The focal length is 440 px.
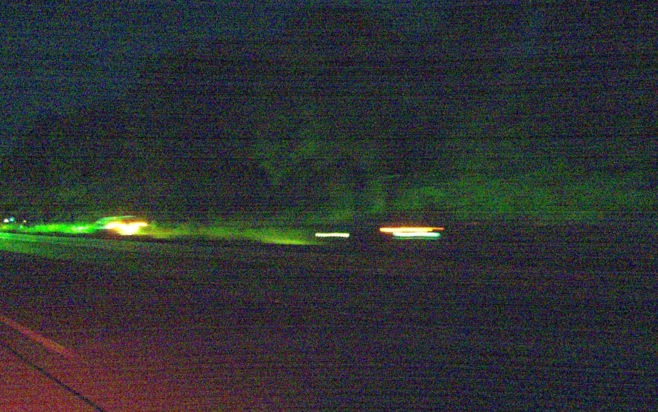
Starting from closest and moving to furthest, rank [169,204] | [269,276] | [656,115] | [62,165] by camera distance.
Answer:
[269,276], [656,115], [169,204], [62,165]

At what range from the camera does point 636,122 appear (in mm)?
21828

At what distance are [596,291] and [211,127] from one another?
1756 inches

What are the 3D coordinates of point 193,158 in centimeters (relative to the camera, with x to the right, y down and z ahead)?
(-1277, -434, 4192)

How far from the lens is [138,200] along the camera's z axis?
5448 cm

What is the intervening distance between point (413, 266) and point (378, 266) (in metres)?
0.71

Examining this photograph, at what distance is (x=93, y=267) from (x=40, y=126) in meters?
71.7

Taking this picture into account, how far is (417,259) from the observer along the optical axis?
6964 mm

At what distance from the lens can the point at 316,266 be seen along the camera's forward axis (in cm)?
844

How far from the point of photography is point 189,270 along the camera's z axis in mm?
10923

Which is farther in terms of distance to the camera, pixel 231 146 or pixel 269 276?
pixel 231 146

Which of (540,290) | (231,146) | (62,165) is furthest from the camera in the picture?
(62,165)

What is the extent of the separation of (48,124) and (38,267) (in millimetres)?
69404

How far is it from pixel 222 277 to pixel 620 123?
22993 millimetres

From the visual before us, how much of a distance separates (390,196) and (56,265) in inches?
883

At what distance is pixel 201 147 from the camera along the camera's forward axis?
4190 centimetres

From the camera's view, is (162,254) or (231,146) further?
(231,146)

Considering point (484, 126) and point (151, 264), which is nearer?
point (151, 264)

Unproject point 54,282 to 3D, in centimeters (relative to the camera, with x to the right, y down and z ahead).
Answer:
(-673, 182, 1094)

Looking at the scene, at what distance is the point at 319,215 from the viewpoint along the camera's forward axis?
36282mm

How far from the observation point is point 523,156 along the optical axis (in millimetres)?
24214

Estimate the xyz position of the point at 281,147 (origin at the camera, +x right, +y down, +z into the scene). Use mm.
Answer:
(-3012, -3562, 28058)

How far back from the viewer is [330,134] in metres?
26.0
